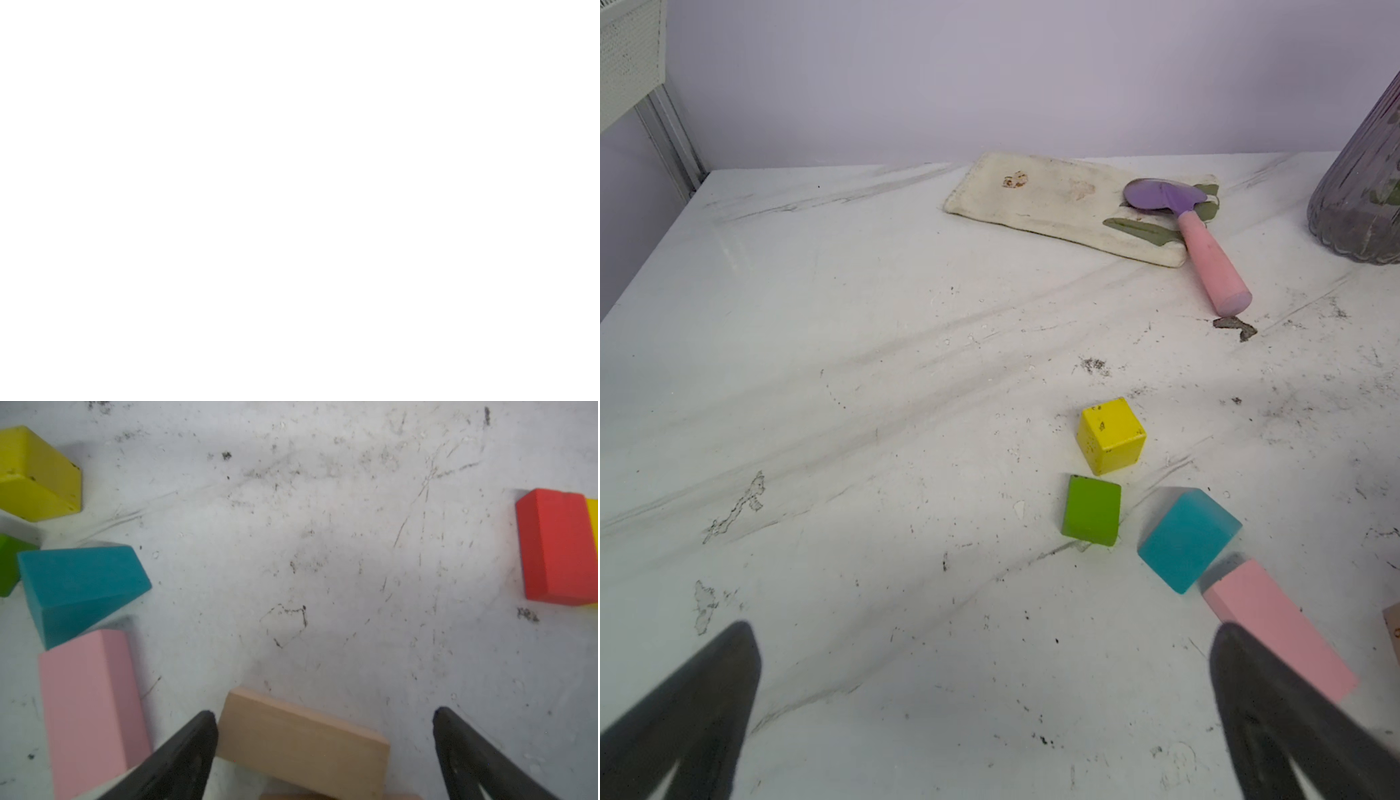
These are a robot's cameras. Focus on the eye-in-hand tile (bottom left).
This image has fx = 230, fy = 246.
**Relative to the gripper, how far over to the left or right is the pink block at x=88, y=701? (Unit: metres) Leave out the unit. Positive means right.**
-0.10

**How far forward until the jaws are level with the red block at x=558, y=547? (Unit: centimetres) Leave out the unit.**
6

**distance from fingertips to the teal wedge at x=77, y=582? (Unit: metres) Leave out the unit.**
0.13

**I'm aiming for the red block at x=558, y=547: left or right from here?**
right

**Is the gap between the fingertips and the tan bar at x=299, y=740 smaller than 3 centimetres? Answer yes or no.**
yes

